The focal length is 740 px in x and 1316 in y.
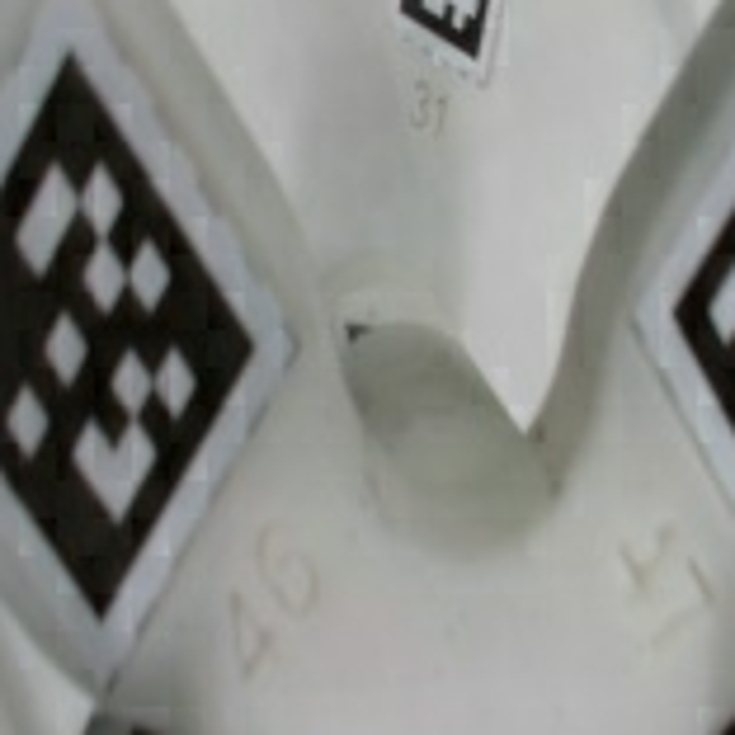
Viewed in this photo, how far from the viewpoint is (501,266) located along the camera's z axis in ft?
0.591

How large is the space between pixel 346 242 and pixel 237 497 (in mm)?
115

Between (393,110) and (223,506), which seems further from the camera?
(393,110)

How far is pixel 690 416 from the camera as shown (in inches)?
2.46

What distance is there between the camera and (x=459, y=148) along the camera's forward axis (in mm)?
176

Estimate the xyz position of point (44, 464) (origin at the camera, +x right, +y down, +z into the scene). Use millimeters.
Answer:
(-26, 4, 62)

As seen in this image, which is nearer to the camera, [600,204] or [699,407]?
[699,407]

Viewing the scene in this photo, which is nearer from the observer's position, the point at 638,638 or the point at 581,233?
the point at 638,638

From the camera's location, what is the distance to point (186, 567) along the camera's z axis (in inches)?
2.54

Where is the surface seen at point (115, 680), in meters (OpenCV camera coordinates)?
(-0.022, 0.015, 0.067)

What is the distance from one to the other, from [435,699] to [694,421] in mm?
27

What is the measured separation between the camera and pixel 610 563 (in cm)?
6.5

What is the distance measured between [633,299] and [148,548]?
4.2cm

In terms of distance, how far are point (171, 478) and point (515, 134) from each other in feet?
0.428

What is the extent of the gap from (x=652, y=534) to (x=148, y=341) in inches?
1.73

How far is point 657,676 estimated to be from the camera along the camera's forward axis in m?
0.068

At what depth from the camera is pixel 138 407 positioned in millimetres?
62

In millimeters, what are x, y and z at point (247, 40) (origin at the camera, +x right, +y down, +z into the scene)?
(-27, -42, 169)

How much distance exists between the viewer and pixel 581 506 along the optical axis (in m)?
0.064

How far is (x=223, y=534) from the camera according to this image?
0.064 meters

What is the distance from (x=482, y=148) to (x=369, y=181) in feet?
0.090
